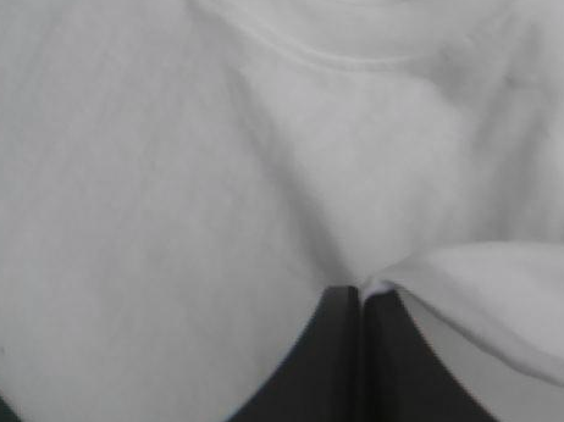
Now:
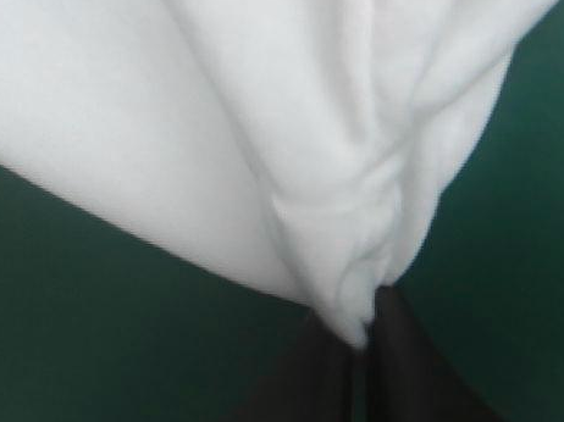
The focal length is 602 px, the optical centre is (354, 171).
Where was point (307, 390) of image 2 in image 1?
on the gripper
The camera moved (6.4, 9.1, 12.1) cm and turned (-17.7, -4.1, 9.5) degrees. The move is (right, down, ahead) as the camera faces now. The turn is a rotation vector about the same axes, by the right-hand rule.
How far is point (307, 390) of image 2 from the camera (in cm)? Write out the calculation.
Match in image 1: it moves with the camera, so can't triangulate
Estimated depth ≈ 8.1 cm
